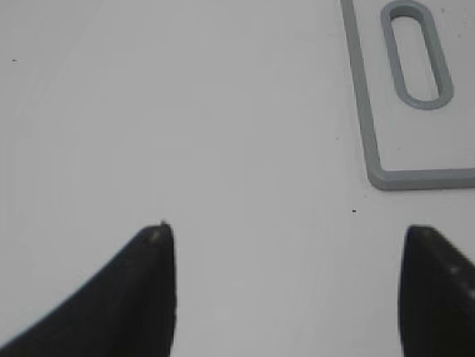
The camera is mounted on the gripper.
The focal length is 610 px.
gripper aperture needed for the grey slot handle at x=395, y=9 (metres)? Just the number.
0.040
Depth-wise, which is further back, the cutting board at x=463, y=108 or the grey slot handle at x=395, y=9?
grey slot handle
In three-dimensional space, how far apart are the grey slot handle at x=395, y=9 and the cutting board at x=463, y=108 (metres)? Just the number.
0.107
